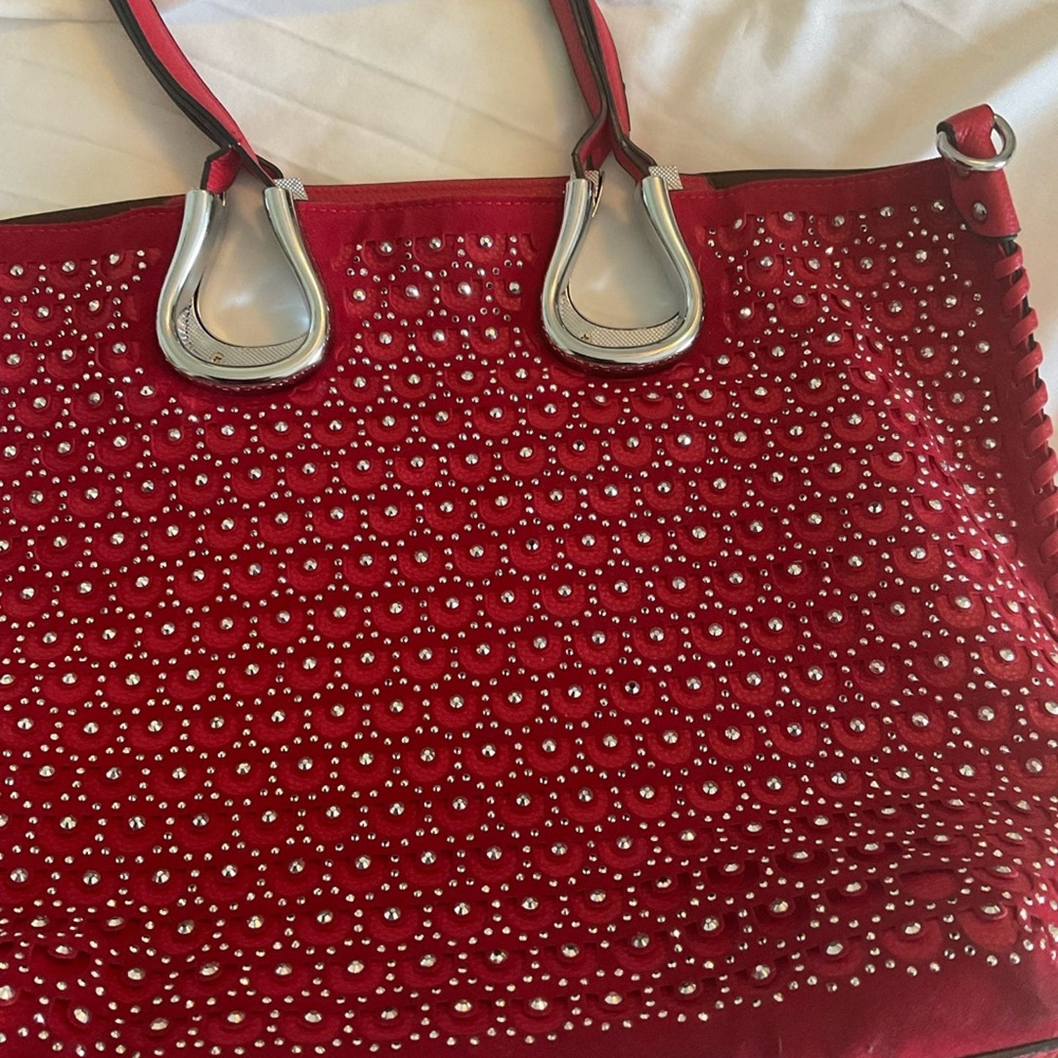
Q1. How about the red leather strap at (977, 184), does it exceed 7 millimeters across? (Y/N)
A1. Y.

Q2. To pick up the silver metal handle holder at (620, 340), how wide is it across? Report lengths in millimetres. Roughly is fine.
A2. Approximately 51 millimeters.

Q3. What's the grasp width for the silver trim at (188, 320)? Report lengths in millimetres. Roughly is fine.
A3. Approximately 55 millimeters.

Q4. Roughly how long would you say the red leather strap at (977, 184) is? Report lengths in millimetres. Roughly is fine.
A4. Approximately 43 millimeters.

